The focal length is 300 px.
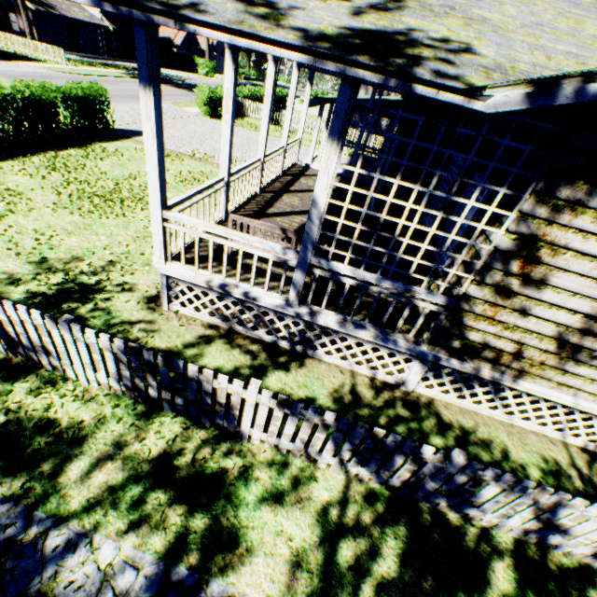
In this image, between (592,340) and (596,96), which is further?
(592,340)

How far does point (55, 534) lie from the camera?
305cm

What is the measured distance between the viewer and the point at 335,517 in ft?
12.5

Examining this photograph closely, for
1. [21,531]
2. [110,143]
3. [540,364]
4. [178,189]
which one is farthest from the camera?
[110,143]

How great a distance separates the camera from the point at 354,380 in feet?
18.5

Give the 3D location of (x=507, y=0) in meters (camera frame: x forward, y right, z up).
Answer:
(4.38, 3.07, 4.37)

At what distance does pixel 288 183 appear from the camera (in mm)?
10961

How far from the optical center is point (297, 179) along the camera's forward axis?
11.6 meters

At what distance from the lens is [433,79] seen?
2.67 meters

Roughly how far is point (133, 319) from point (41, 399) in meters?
1.86

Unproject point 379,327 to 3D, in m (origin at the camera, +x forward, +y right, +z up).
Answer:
(5.12, 1.38, -0.50)

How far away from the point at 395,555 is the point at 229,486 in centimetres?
218

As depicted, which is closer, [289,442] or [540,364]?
[289,442]

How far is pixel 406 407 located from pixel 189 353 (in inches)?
157

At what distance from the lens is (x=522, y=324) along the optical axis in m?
4.38

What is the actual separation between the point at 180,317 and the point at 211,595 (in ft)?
13.7

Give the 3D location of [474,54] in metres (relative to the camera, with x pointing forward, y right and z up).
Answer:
(3.10, 1.83, 2.53)

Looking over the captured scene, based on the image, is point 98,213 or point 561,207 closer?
point 561,207

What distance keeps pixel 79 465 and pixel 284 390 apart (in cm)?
289

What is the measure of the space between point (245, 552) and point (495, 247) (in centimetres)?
476

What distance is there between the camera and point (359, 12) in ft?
11.1

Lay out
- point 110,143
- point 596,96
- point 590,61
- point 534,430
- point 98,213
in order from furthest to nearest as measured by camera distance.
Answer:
point 110,143, point 98,213, point 534,430, point 590,61, point 596,96

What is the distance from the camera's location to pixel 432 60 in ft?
9.52
